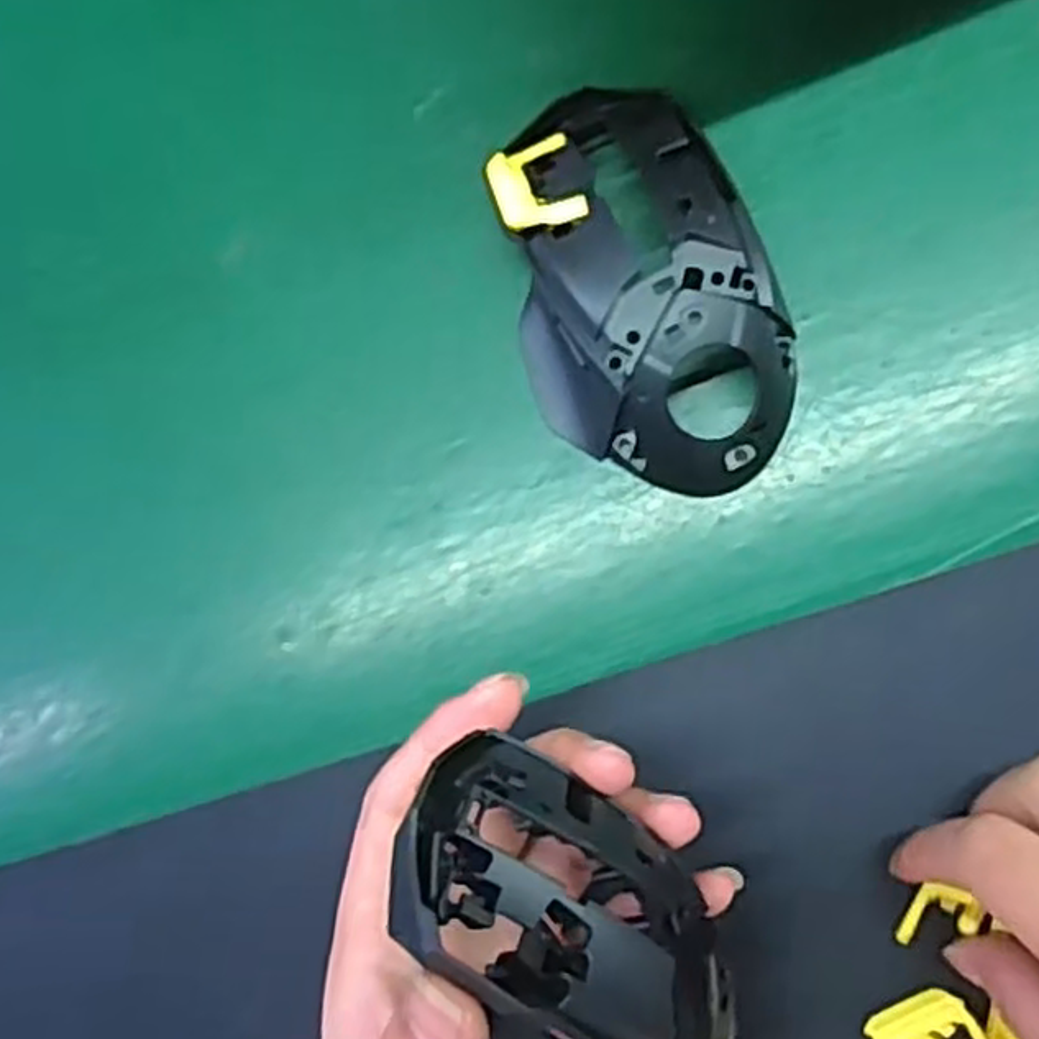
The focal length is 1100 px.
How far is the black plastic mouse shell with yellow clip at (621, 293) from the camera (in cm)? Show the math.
Edge pixels: (577, 89), (721, 497)
Actual span ≈ 12.3 cm
Span in pixels = √((721 − 577)² + (497 − 89)²) = 433 px
Depth = focal length × actual span ÷ span in pixels = 1100 × 12.3 ÷ 433 = 31.2 cm
